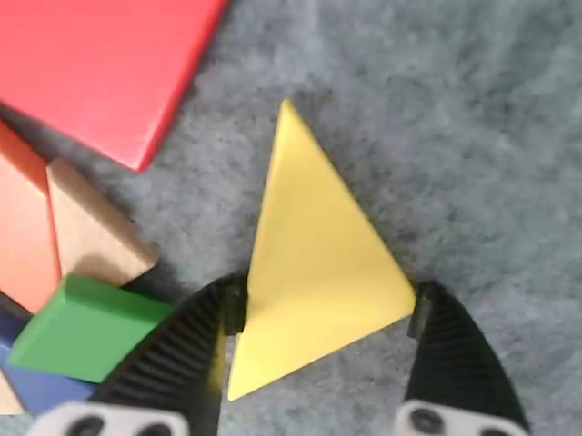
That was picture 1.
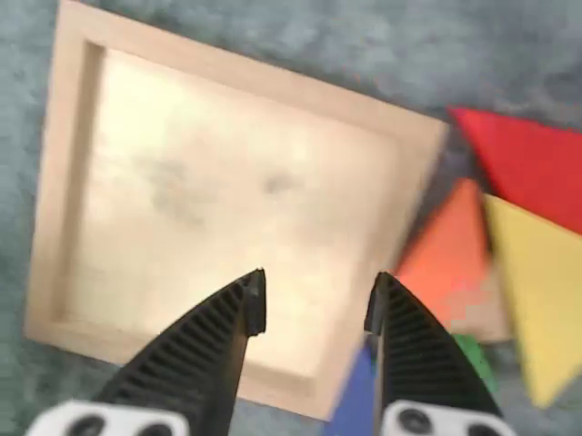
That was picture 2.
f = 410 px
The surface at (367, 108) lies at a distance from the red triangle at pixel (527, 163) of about 2.3 inches.
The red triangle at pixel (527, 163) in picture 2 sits 5.6 inches from the camera.
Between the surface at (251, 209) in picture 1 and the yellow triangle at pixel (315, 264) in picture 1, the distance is 0.9 inches.
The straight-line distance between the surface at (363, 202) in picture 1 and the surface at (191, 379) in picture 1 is 2.2 inches.
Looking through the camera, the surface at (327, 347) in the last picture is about 6.5 inches away.
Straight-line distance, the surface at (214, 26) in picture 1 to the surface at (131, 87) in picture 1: 0.9 inches.
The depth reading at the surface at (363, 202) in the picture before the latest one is 4.1 inches.
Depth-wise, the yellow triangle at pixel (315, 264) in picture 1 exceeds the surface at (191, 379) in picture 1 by 0.8 inches.
